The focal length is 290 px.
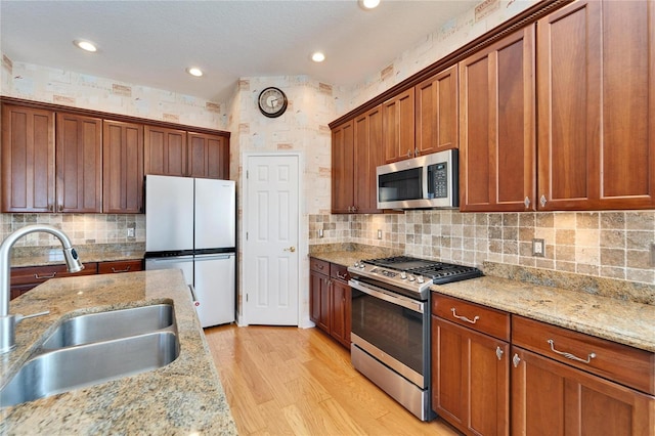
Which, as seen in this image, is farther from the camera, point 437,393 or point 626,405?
point 437,393

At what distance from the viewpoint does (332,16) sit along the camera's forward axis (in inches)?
97.5

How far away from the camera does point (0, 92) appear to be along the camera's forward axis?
10.0ft

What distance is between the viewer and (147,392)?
2.42 feet

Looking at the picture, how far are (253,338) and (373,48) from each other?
3311mm

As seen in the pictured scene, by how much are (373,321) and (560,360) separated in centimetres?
127

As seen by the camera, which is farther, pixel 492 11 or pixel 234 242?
pixel 234 242

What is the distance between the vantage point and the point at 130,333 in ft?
4.68

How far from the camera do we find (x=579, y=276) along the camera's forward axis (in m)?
1.73

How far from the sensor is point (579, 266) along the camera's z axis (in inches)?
68.3

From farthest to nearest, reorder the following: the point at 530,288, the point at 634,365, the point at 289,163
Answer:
the point at 289,163 → the point at 530,288 → the point at 634,365

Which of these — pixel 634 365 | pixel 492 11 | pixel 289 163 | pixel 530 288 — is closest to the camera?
pixel 634 365

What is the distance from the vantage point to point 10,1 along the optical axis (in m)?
2.28

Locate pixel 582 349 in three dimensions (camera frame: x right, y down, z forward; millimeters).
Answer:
(1091, 562, 1254)

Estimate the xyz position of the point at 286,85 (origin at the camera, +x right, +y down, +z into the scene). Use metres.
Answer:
(-0.51, -1.63, 3.60)

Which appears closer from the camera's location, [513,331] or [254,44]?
[513,331]

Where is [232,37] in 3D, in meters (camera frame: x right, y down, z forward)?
(-0.89, -1.71, 2.77)

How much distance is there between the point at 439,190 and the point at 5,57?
4.53m

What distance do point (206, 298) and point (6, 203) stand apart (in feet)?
7.11

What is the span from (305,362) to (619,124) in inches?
108

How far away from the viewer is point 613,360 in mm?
1172

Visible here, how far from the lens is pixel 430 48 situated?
9.12 ft

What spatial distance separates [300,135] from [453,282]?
8.04 feet
